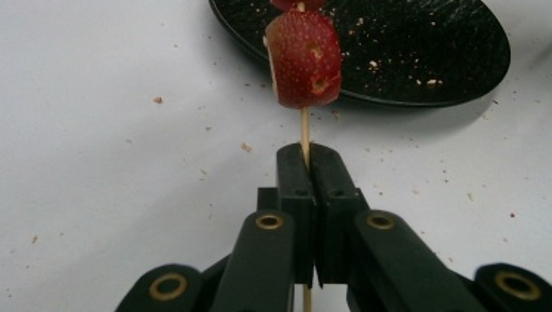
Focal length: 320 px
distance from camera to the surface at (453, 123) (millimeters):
195
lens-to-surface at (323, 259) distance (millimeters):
78
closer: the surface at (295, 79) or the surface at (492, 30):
surface at (295, 79)
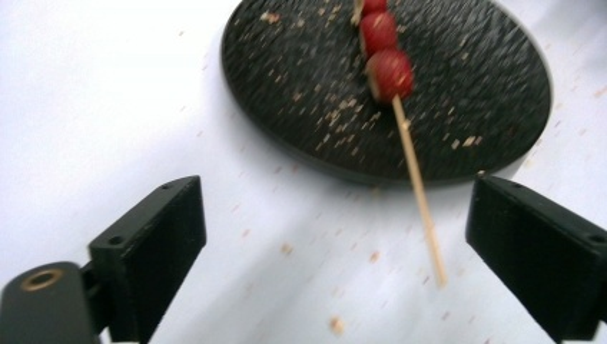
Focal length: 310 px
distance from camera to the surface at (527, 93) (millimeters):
190
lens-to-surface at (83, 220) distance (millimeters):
158
